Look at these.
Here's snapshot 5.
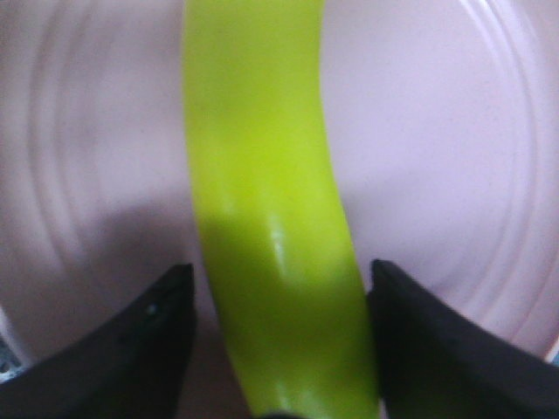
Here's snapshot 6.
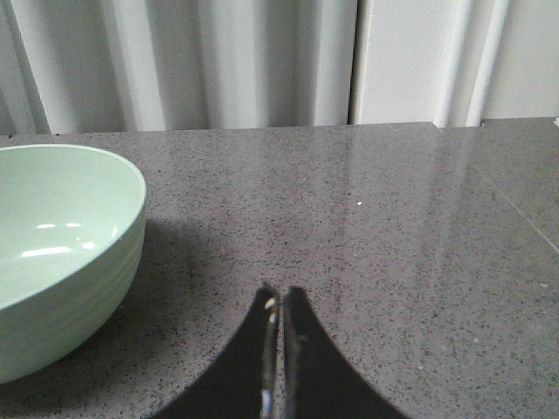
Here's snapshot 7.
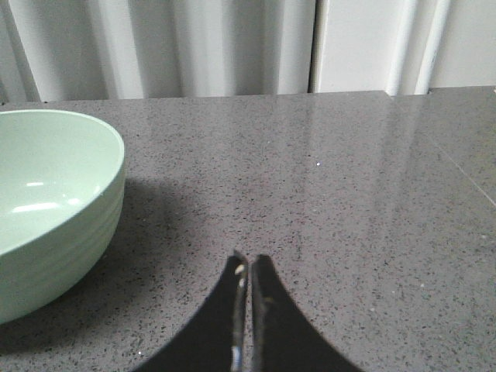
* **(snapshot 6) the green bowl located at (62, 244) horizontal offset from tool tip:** 7 inches to the left.
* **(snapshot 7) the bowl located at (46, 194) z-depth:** 14 inches.
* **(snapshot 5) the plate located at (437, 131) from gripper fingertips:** 3 inches.
